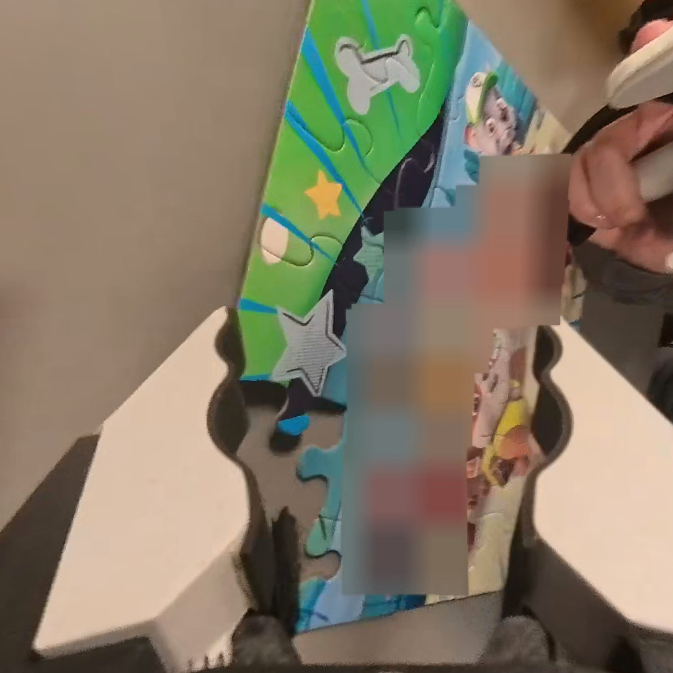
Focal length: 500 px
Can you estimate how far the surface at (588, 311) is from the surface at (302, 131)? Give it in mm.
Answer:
Around 232mm
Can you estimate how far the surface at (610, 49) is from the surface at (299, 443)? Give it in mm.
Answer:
Around 306mm
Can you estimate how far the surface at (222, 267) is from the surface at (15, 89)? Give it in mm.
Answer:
Around 63mm
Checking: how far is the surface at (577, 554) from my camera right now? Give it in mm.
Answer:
Around 64mm
